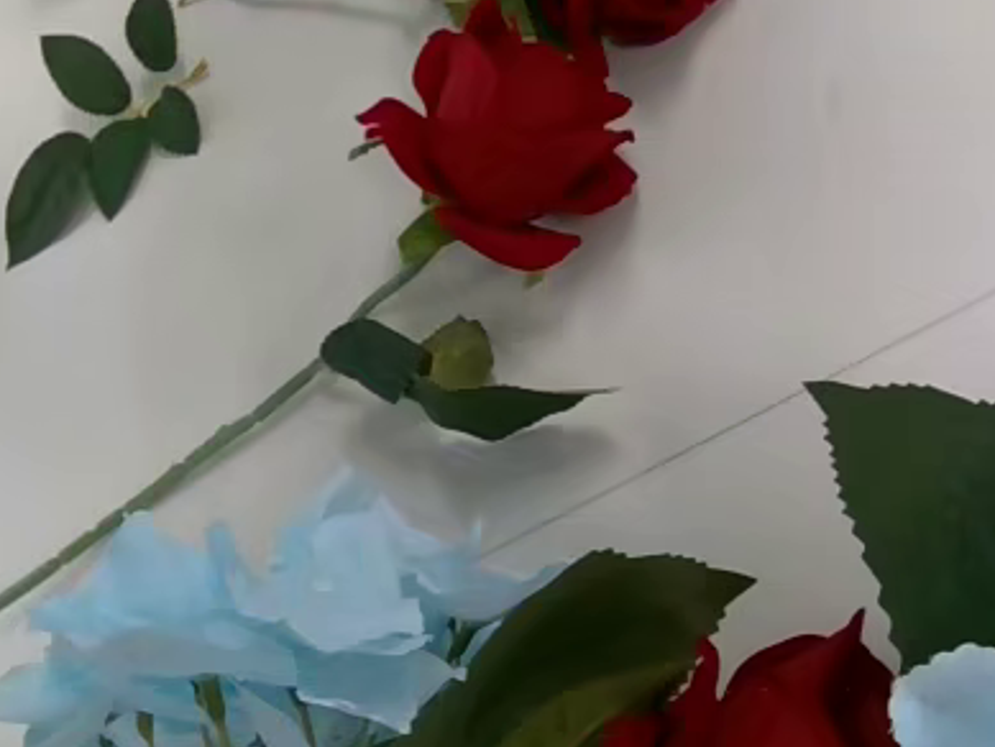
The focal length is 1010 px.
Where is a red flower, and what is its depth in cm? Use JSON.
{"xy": [497, 134], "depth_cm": 32.2}
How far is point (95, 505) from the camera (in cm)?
40.5
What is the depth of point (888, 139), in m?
0.331
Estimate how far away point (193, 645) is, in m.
0.189
